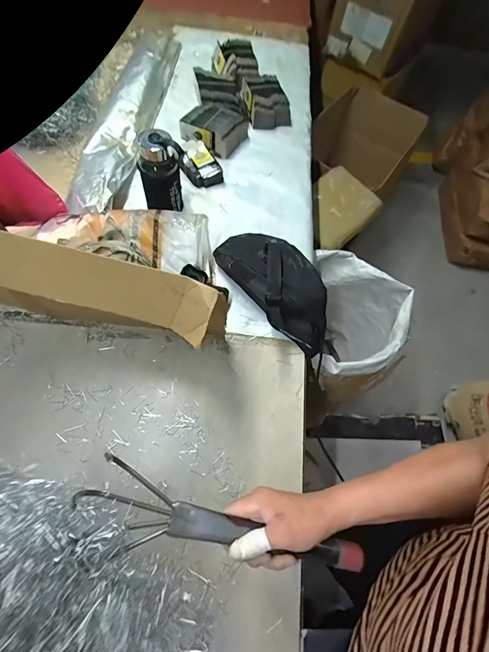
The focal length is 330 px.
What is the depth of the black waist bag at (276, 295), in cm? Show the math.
Edge pixels: (231, 237), (336, 356)
Real span ≈ 31.5 cm
Span in pixels = √((336 - 231)² + (356 - 237)²) = 159 px
Distance from the camera = focal length × real span / span in pixels = 330 × 31.5 / 159 = 65.4 cm
